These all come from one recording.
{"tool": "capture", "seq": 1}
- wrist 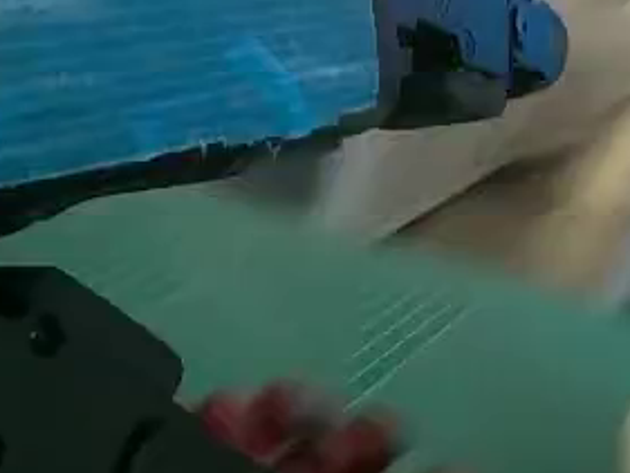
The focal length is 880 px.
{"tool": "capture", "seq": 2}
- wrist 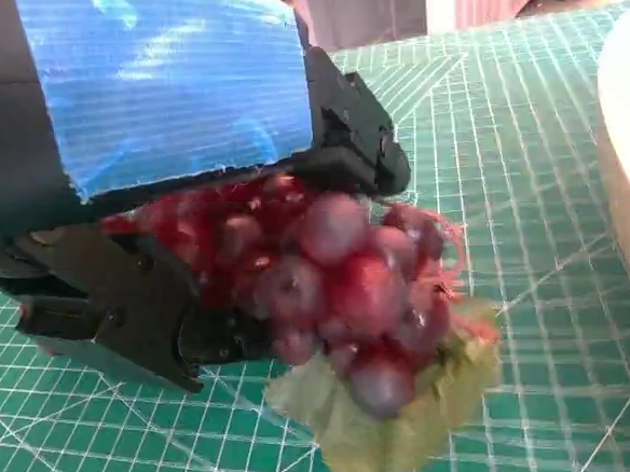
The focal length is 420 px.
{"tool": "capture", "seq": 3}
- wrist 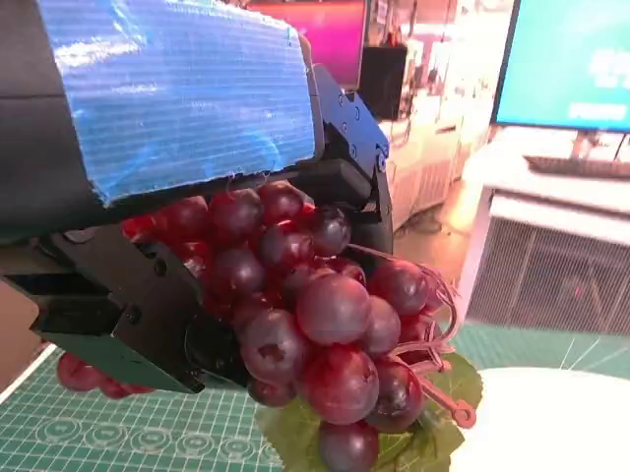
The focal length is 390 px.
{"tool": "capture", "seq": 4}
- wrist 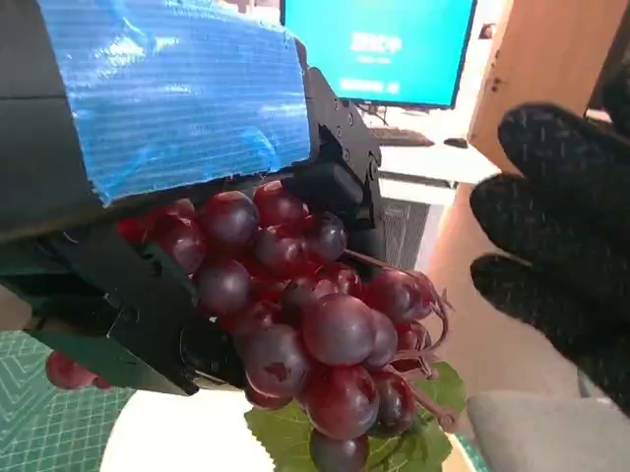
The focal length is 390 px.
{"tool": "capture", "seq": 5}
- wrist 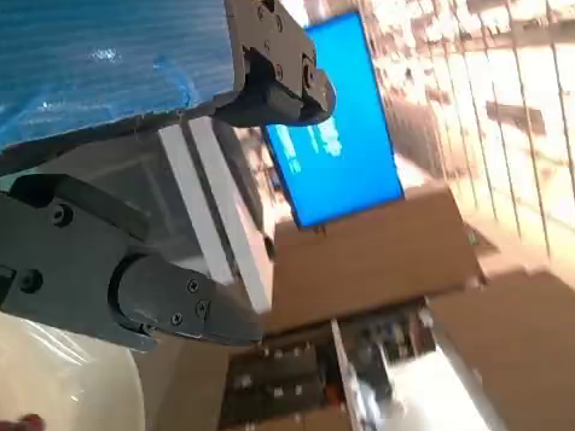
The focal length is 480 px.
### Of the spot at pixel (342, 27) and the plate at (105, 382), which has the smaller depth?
The plate at (105, 382)

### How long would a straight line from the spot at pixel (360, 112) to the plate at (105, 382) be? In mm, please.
Approximately 1112mm

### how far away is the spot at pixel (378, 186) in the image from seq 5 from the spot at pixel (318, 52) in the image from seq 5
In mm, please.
Approximately 427mm

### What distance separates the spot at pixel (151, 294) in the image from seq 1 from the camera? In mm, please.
Approximately 373mm

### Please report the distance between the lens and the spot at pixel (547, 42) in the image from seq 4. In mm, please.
Approximately 2953mm

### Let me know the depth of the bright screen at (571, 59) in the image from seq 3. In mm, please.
Approximately 1027mm

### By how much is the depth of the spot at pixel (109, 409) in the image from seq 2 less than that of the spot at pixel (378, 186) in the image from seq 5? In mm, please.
1269mm

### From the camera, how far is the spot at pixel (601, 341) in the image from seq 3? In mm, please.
Approximately 422mm

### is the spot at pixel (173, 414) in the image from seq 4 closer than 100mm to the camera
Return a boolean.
False

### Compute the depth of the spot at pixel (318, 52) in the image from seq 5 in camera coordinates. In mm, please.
Approximately 1285mm

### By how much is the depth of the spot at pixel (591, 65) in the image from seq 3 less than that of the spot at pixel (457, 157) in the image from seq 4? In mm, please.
218mm

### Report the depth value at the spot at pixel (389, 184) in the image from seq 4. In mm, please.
Approximately 1191mm

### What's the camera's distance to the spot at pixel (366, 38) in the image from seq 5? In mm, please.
Approximately 1273mm

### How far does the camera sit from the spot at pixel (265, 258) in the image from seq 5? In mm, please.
Approximately 1481mm

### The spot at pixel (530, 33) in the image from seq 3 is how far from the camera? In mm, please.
Approximately 1040mm

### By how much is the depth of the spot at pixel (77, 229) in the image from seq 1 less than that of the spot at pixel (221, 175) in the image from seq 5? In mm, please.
859mm

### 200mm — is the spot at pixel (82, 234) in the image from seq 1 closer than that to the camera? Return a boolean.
False

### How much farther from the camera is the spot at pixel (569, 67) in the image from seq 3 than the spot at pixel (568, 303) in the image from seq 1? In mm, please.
538mm

